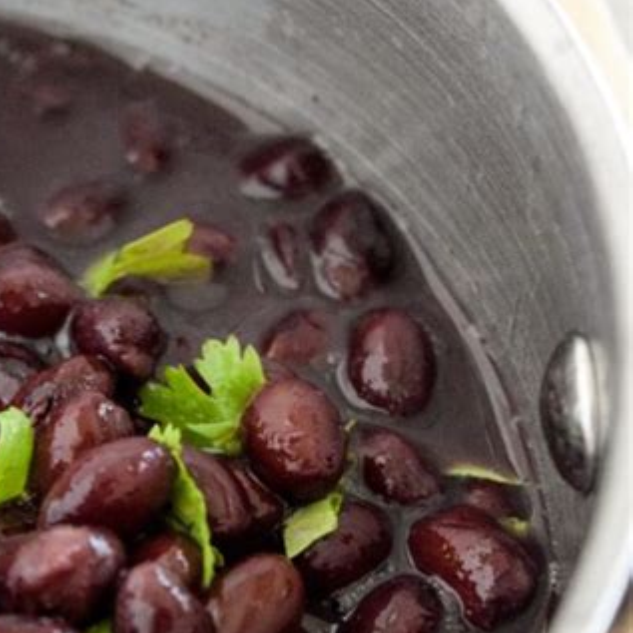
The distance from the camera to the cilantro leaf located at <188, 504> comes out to 234 mm.
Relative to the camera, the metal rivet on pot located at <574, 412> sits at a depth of 232 mm.
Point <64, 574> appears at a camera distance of 222 mm.
